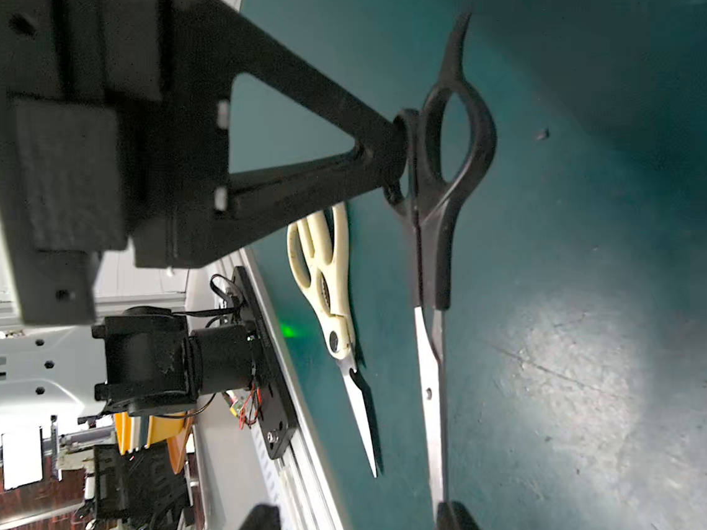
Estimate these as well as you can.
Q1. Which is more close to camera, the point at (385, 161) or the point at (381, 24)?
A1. point at (385, 161)

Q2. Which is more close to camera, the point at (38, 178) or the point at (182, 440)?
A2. point at (38, 178)

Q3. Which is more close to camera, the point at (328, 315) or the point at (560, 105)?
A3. point at (560, 105)

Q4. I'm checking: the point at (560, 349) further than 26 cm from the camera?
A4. no

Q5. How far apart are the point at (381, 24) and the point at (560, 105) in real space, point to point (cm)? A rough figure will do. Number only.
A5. 14

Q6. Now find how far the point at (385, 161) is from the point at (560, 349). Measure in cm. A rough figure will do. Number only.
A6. 10

